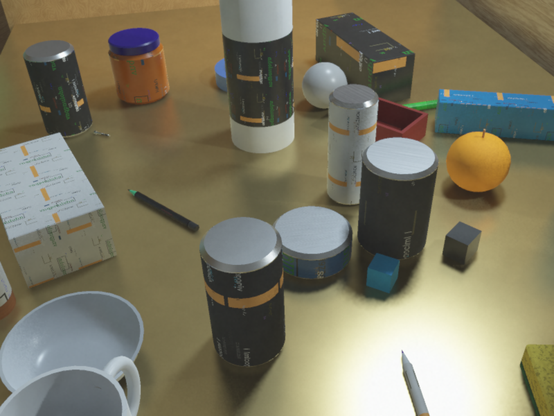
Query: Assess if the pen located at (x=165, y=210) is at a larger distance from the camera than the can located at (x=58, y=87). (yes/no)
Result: no
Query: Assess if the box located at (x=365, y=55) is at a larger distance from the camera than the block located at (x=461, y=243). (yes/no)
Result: yes
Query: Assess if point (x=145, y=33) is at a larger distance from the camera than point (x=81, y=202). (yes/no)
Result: yes
